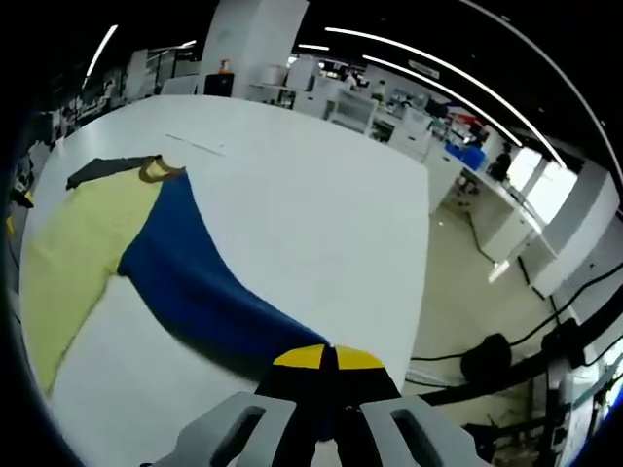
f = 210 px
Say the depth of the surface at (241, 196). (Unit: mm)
about 281 mm

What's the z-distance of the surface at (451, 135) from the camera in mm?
about 4137 mm

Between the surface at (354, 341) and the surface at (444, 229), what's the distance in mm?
about 2300 mm

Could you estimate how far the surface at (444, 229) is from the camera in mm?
about 2023 mm

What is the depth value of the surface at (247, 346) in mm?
about 132 mm

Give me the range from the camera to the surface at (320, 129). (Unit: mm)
about 555 mm

